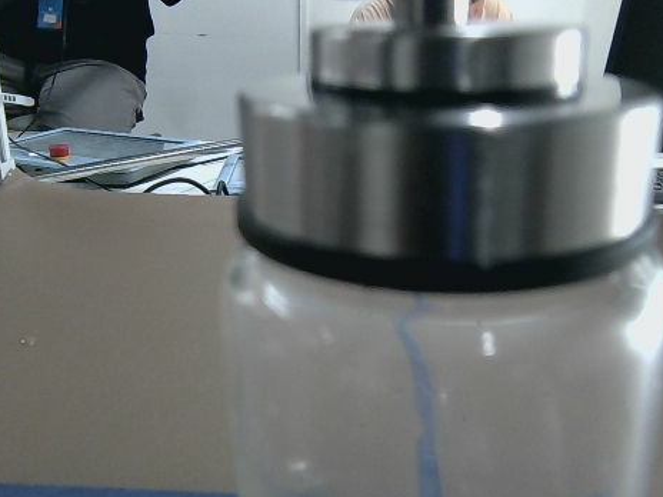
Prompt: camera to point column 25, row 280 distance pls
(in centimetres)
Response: 45.3

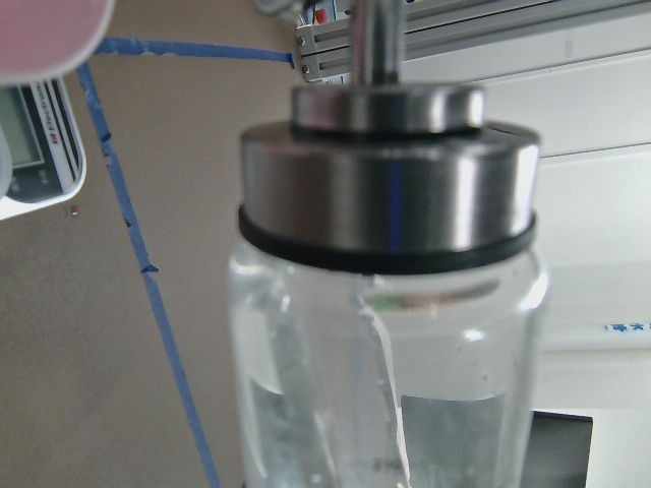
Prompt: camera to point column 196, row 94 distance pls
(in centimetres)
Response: 35.5

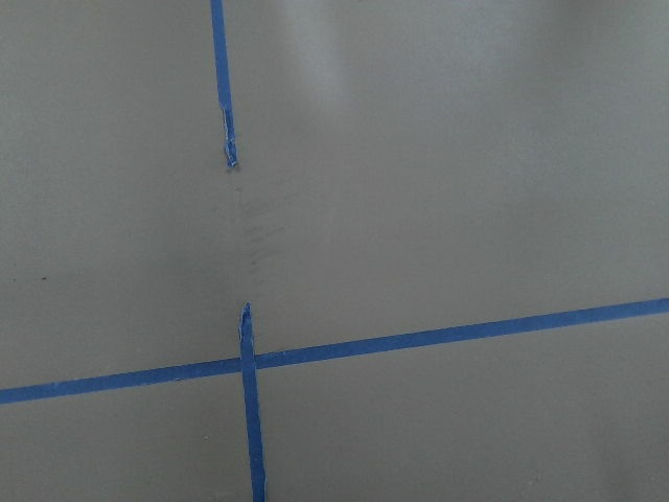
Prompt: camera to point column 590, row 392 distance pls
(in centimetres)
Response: 33.1

